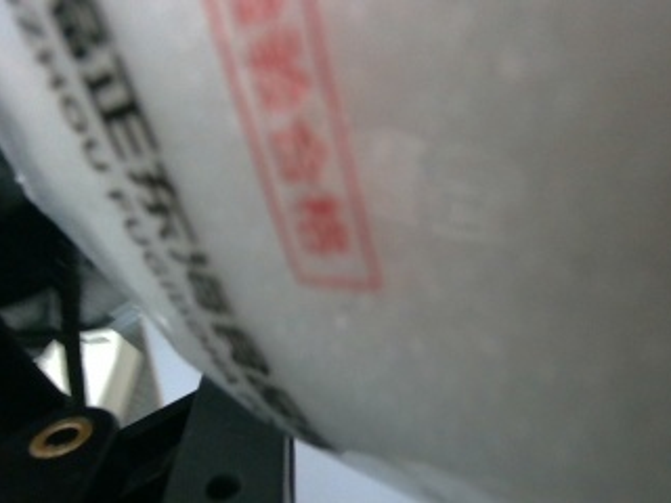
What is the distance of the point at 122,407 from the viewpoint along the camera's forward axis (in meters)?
1.065

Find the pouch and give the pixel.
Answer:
(516,210)

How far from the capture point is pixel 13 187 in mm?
213

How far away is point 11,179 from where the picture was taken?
21.1 cm

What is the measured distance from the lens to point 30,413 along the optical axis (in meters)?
0.317

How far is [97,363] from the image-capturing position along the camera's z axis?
3.533ft
